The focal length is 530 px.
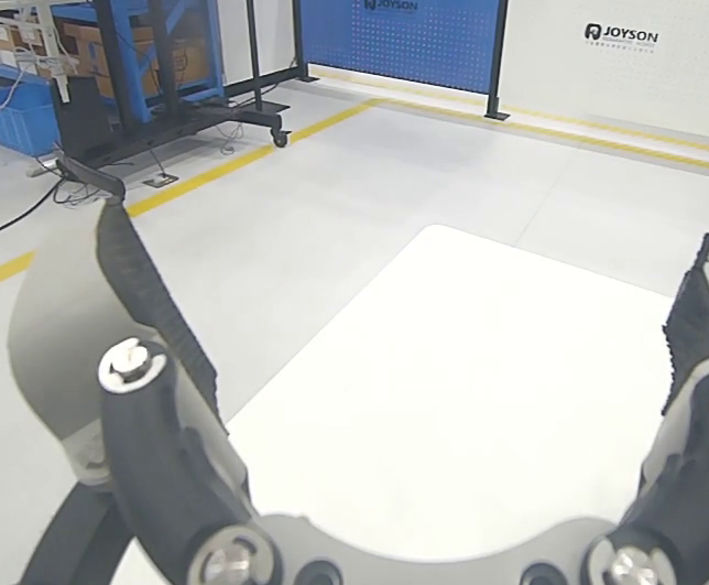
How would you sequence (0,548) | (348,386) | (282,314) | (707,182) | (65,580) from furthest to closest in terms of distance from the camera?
(707,182), (282,314), (0,548), (348,386), (65,580)

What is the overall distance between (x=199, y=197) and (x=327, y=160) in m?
0.662

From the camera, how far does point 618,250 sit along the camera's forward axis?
1.963 m

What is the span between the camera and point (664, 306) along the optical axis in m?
0.752

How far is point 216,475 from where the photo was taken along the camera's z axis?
77 millimetres

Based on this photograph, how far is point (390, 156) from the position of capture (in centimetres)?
268.7

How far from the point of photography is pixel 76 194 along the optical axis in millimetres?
2355

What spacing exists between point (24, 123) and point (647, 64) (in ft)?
10.596

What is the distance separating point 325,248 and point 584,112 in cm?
201.4

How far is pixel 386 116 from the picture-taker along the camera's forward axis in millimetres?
3255

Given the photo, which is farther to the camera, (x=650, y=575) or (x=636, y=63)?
(x=636, y=63)

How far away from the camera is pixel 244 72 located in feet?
11.497

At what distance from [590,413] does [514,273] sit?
10.95 inches

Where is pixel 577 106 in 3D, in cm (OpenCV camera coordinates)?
(135.4, -112.7, 296.0)

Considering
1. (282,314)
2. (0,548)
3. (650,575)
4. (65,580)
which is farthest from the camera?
(282,314)

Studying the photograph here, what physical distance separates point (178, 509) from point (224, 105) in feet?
10.007

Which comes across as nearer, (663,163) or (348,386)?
(348,386)

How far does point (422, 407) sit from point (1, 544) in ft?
3.248

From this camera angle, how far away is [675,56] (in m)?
2.502

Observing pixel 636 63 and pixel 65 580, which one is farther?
pixel 636 63

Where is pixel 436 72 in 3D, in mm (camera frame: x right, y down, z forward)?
(529, -1453, 3314)

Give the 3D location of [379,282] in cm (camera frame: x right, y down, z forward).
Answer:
(3.7, -1.5, 78.6)

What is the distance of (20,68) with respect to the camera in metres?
2.571
